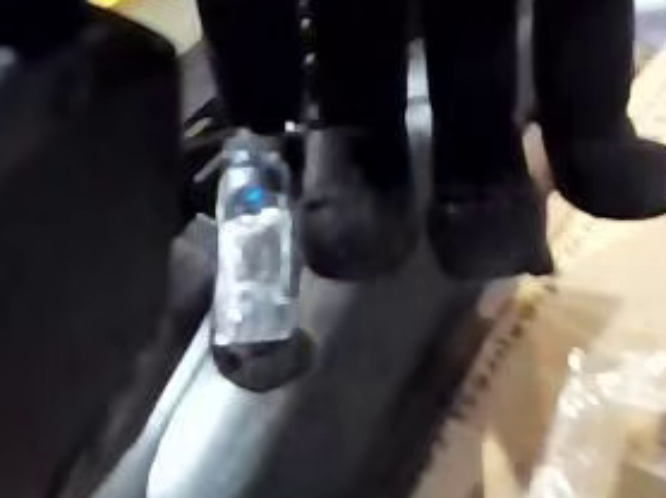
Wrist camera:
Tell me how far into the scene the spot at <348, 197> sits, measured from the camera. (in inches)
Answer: 4.1 inches
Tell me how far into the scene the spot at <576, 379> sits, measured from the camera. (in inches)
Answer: 7.8 inches
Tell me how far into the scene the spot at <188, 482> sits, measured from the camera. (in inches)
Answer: 7.5 inches
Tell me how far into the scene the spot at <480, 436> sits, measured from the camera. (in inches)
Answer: 8.0 inches
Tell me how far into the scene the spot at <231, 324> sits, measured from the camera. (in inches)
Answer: 4.1 inches
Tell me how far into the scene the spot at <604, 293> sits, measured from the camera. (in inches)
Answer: 8.2 inches
